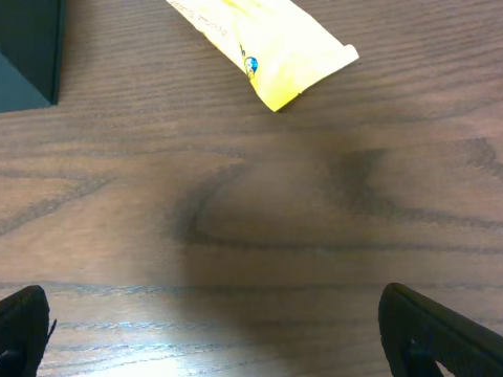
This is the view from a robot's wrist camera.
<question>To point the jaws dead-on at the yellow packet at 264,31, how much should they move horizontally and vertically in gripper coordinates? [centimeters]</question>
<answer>3 centimeters to the right, 7 centimeters up.</answer>
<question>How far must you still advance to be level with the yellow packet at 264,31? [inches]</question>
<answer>5 inches.</answer>
